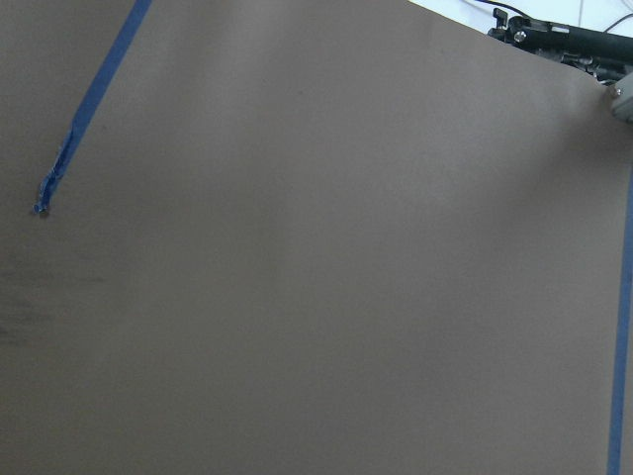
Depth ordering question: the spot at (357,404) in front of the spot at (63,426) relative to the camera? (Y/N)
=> N
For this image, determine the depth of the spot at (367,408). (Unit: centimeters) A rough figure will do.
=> It's about 28 cm away.
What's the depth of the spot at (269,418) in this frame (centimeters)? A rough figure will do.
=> Somewhere near 27 cm.
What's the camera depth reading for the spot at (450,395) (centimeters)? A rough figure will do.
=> 29 cm or so.
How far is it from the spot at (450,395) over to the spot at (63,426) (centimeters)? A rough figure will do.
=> Just about 22 cm.
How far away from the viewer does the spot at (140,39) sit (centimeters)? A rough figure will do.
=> The camera is 31 cm from the spot at (140,39).
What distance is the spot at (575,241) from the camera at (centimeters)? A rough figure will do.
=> About 35 cm.
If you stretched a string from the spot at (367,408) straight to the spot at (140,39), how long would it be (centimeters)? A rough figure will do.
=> It comes to 28 cm.
